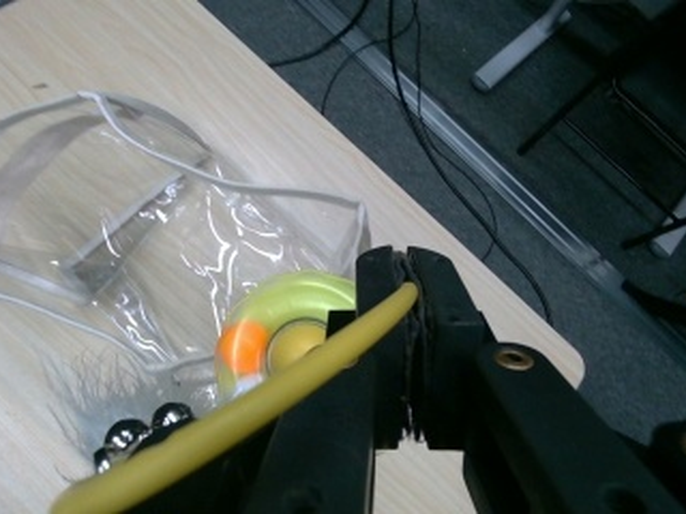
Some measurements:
In terms of distance to the camera, which is greater: point <451, 146> or point <76, 375>?
point <451, 146>
Compute the depth of point <522, 76> in camera coordinates. (Unit: meters)
1.49 m
So how far is point <522, 76> from point <76, 375>, in meters?
1.51 m
Range to point <50, 253>, in meters?
0.48 m
What's the depth of point <603, 313> in this frame, in meters?
1.28 m
